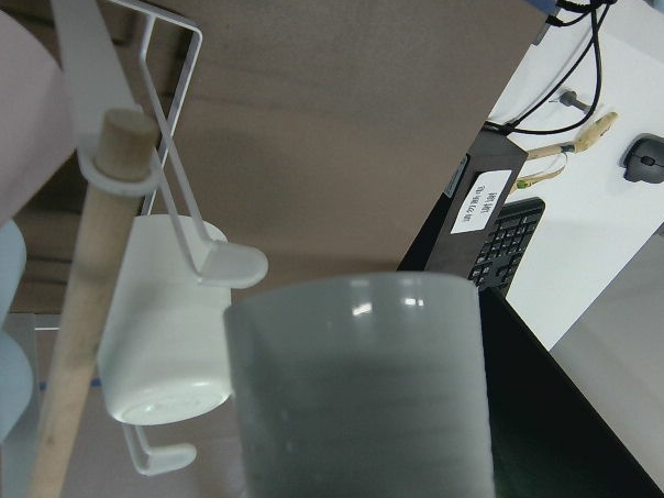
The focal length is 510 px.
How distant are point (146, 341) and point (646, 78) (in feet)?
2.290

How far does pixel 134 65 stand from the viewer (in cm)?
27.5

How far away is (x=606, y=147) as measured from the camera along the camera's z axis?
0.711 m

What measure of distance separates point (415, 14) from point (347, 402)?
0.296 metres

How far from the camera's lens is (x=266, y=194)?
0.377m

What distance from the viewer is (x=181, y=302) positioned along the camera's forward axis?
227 millimetres

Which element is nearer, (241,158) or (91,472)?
(241,158)

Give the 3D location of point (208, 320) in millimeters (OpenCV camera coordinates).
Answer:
(-57, 33, 232)

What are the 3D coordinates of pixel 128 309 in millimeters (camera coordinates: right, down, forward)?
(-89, 26, 221)

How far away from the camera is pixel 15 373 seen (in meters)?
0.249

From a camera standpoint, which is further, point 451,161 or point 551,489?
point 551,489

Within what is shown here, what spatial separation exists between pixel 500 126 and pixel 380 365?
0.523m

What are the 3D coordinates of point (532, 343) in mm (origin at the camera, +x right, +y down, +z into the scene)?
(193, 91, 490)

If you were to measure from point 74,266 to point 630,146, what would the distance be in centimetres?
79.1

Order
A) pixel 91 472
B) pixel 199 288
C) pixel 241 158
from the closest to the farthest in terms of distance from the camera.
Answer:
pixel 199 288 → pixel 241 158 → pixel 91 472

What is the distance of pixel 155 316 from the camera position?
220mm

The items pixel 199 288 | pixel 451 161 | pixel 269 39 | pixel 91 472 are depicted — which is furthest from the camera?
pixel 91 472

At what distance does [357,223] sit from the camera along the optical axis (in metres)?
0.440

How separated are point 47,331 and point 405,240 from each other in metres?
0.307

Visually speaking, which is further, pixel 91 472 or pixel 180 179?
pixel 91 472

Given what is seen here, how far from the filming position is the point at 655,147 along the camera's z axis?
2.388 ft

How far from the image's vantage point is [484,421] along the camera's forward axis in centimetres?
13.3

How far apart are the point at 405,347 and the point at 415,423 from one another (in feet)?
0.055
